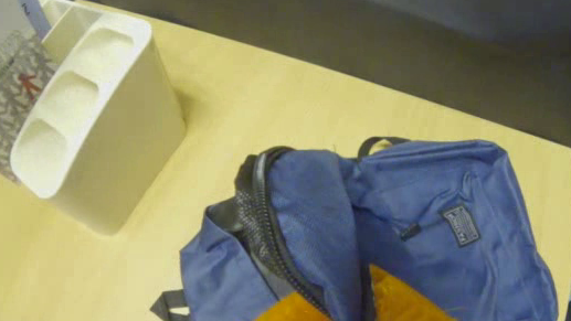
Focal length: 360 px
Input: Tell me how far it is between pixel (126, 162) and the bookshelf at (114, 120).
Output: around 0.077 meters
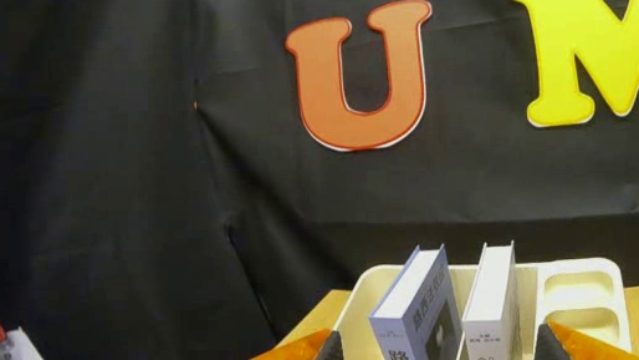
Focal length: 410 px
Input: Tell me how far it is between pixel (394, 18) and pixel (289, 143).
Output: around 0.442 meters
